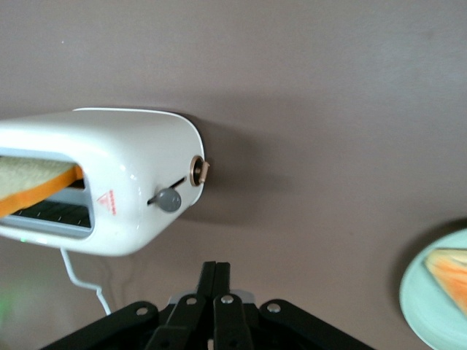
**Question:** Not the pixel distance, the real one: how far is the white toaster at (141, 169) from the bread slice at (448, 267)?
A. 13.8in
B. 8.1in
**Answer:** A

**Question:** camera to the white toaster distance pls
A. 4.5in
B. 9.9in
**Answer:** B

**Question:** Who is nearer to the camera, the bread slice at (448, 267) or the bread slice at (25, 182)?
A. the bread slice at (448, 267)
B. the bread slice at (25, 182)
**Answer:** B

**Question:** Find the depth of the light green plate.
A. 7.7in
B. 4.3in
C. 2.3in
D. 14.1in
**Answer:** D

